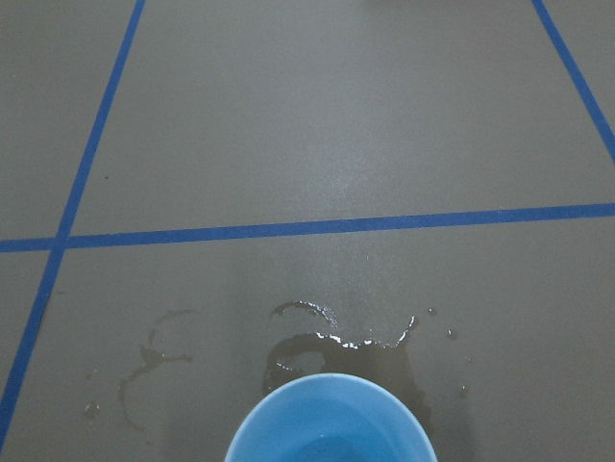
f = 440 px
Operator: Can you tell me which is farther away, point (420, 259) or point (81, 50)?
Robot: The more distant is point (81, 50).
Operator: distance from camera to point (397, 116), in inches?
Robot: About 13.8 in from the camera.
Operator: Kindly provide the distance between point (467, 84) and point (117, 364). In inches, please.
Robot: Best guess: 13.1 in.
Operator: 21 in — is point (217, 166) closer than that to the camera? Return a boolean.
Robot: True
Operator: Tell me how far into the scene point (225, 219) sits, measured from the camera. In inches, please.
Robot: Maybe 12.3 in.
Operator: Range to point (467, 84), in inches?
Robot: The depth is 14.4 in.
